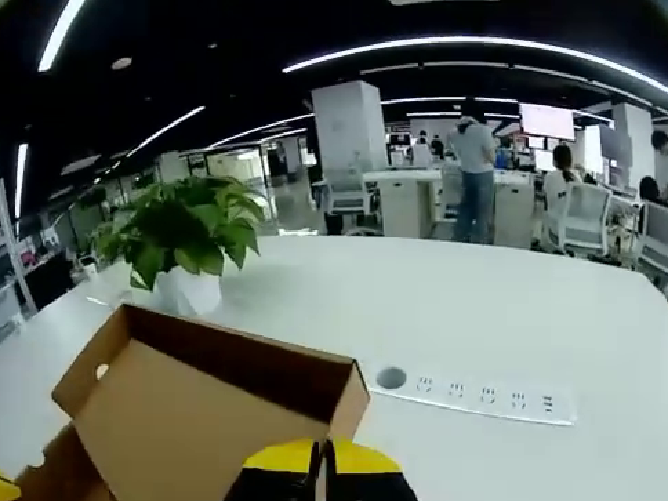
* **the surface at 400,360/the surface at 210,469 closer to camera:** the surface at 210,469
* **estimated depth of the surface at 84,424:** 17.4 centimeters
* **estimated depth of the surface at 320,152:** 514.8 centimeters
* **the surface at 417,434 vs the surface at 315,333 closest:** the surface at 417,434
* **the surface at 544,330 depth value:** 38.0 centimeters
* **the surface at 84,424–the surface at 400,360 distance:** 40.4 centimeters
